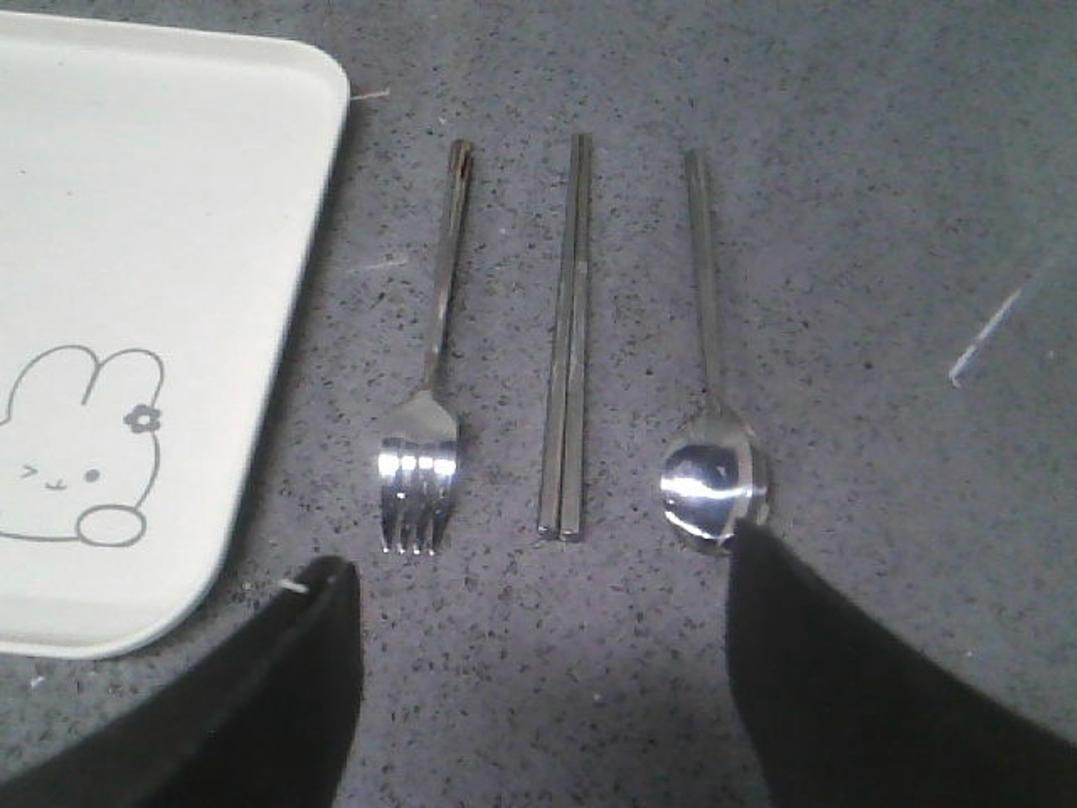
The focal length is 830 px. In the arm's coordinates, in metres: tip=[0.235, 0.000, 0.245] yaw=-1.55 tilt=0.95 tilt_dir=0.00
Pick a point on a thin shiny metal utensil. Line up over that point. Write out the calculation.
Thin shiny metal utensil: pixel (716, 480)
Going straight down, the gripper lands at: (538, 777)
Offset right in the image ≈ 0.060 m
Offset up in the image ≈ 0.087 m
Image right, in the arm's axes = (cos(yaw), sin(yaw)) = (cos(-1.55), sin(-1.55)) = (0.021, -1.000)
Image up, in the arm's axes = (-sin(yaw), cos(yaw)) = (1.000, 0.021)
Move = offset right · image right + offset up · image up = 0.060 · (0.021, -1.000) + 0.087 · (1.000, 0.021) = (0.088, -0.058) m
New position = tip + move = (0.235, 0.000) + (0.088, -0.058) = (0.323, -0.058) m
Length of the move = √(0.088² + (-0.058)²) = 0.105 m
Lined up already (within 0.02 m)? 0.105 ≥ 0.02, so no
